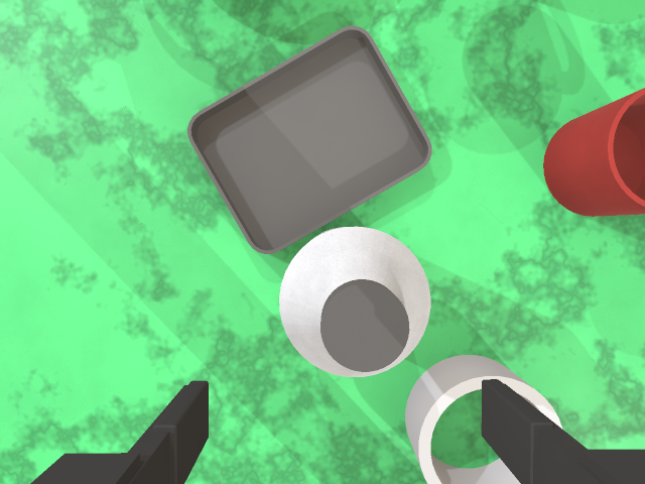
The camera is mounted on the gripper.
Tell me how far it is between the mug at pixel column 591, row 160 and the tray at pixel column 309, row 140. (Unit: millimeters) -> Around 177 millimeters
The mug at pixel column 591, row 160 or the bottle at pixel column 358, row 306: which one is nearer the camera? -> The bottle
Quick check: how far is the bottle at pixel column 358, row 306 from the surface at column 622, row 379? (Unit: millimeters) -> Around 282 millimeters
